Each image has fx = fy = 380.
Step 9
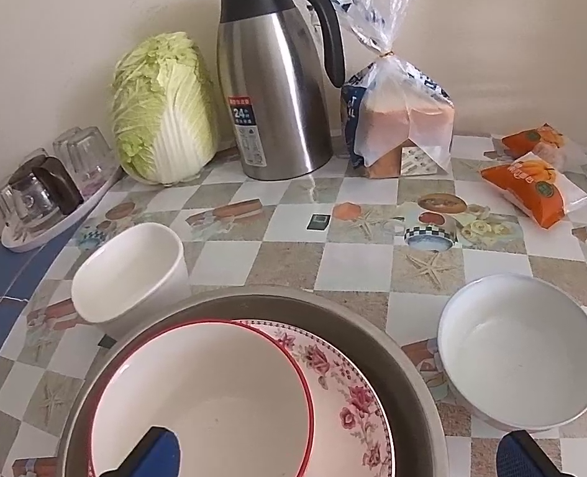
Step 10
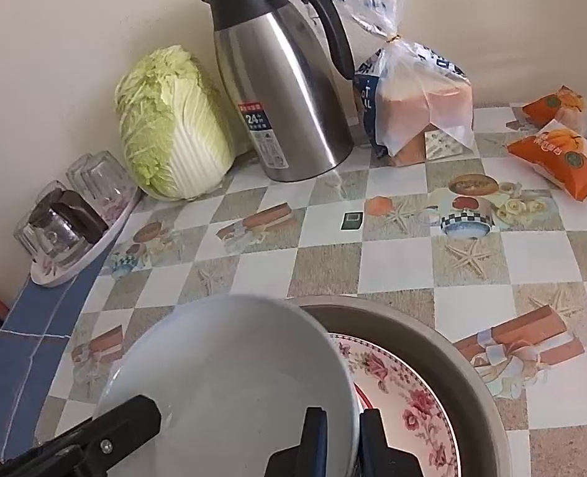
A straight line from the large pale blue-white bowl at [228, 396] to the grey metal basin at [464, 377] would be 12.4cm long.
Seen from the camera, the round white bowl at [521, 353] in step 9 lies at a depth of 21.8cm.
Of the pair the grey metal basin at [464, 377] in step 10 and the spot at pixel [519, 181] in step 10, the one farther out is the spot at pixel [519, 181] in step 10.
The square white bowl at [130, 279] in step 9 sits 36.5cm from the camera.
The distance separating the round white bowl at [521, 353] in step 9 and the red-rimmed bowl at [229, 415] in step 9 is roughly 19.8cm.
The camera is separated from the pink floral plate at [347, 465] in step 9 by 17.7cm.
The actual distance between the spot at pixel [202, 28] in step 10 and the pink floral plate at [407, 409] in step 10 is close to 54.7cm.
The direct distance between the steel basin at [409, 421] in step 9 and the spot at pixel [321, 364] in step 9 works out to 6.4cm.
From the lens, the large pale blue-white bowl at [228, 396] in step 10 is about 15.1cm away.
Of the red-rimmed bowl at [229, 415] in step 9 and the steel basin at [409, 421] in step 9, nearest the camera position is the steel basin.
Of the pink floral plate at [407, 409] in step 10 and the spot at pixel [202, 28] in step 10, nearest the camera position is the pink floral plate at [407, 409] in step 10.
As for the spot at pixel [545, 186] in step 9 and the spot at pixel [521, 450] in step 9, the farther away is the spot at pixel [545, 186] in step 9.
